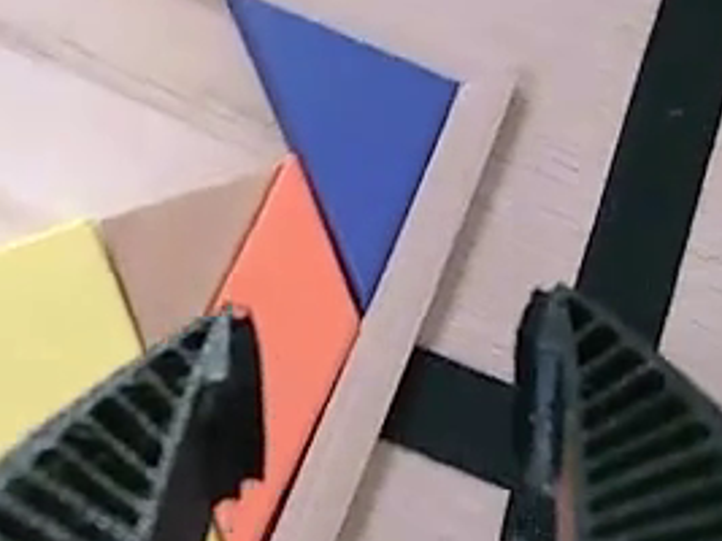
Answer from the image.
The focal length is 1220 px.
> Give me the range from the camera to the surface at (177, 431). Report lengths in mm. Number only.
113
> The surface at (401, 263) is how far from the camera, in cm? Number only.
22.4
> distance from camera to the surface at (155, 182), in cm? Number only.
22.9
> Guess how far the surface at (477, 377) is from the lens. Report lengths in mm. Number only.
230
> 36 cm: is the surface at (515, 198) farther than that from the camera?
no
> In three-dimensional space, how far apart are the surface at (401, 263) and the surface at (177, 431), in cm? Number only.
11.5
